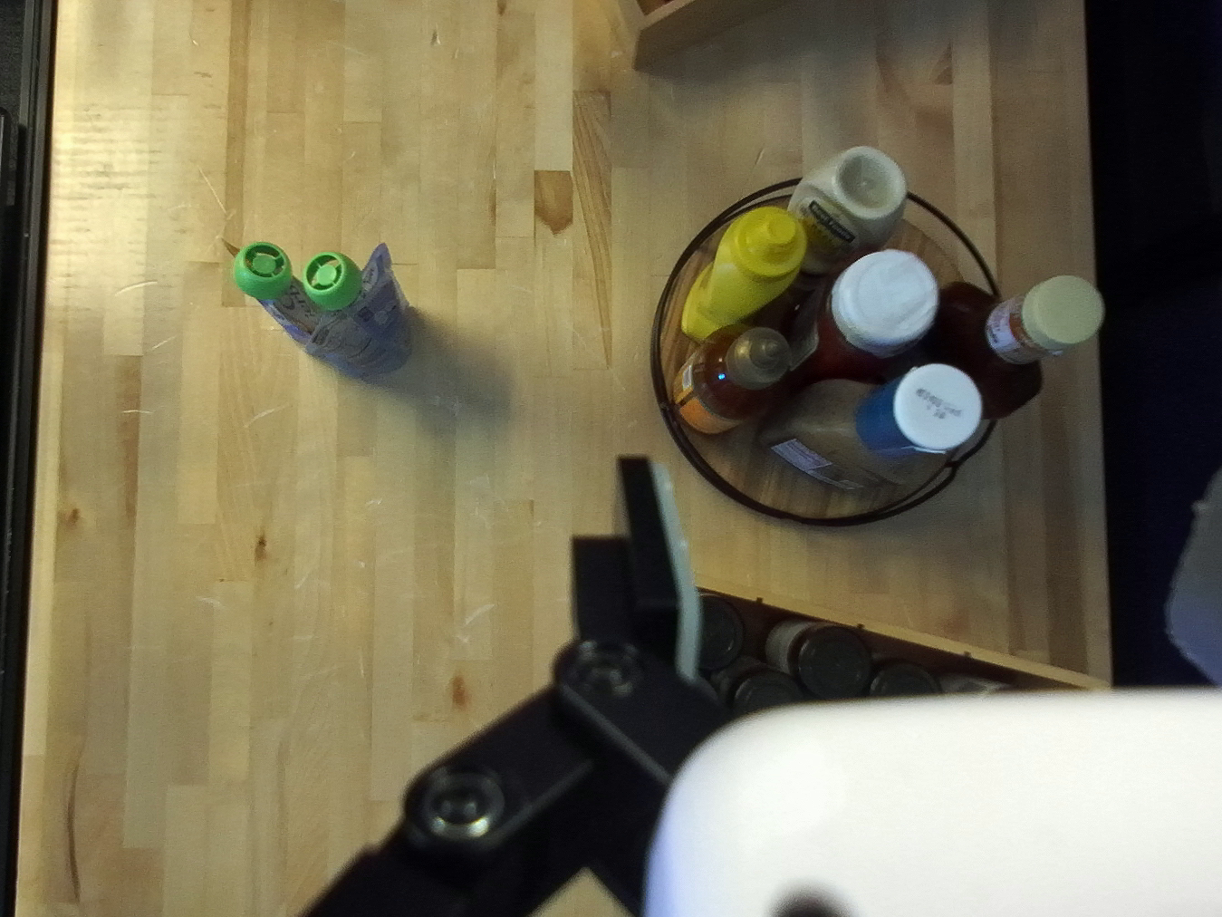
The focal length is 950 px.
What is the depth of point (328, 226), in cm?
69.4
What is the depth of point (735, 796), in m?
0.084
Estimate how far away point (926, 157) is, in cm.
70.1
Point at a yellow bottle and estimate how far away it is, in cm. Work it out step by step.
Location: (760, 249)
Edges: (714, 258), (774, 296)
Apparent size = √((774 - 714)² + (296 - 258)²) = 71 px
Real size ≈ 4.1 cm
Distance from the camera = focal length · real size / apparent size = 950 · 4.1 / 71 = 54.9 cm
